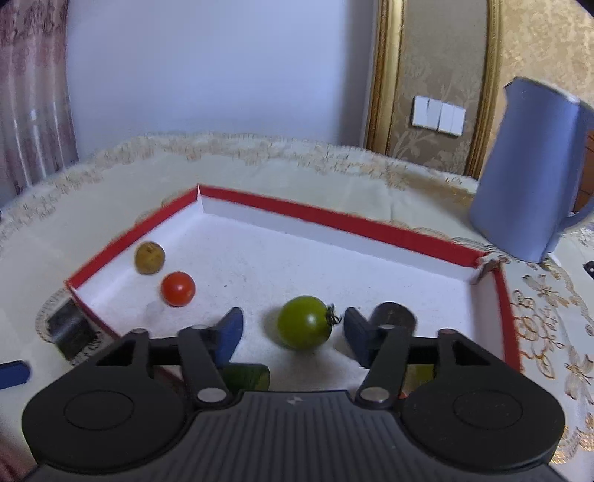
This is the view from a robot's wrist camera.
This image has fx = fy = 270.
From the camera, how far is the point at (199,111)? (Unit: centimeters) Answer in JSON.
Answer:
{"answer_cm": 82.1}
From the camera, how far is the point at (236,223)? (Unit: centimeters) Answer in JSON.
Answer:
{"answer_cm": 28.4}
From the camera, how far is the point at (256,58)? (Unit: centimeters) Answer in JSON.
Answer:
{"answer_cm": 71.6}
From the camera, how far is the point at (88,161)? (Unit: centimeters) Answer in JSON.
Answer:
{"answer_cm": 48.8}
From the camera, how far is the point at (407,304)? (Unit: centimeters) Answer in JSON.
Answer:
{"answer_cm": 20.5}
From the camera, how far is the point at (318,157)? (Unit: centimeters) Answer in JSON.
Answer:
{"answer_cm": 48.3}
